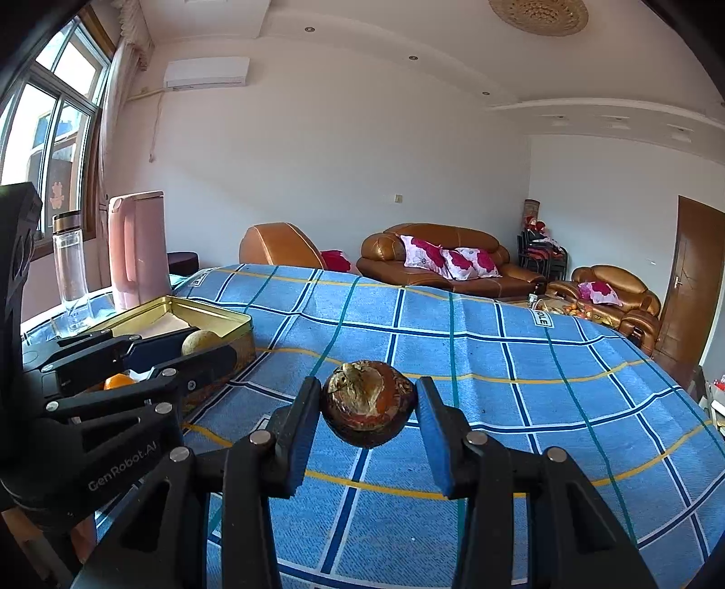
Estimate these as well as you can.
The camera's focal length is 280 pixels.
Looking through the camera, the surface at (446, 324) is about 38.3 cm away.
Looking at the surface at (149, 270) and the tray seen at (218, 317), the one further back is the surface at (149, 270).
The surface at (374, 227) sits 282.4 cm from the camera.
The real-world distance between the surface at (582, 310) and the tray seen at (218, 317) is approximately 203.7 cm.
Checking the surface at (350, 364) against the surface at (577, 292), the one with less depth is the surface at (350, 364).
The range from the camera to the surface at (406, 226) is 280.4 cm.
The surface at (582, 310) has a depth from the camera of 148.0 cm.
